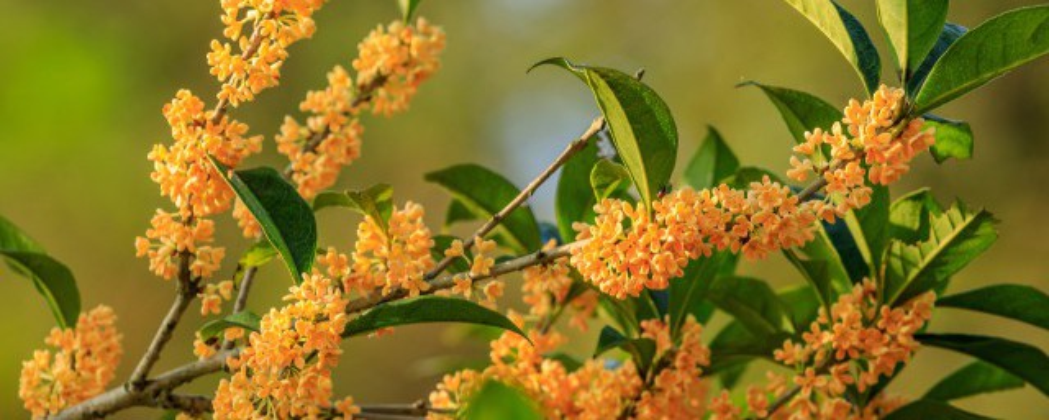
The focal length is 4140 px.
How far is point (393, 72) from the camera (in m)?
1.597
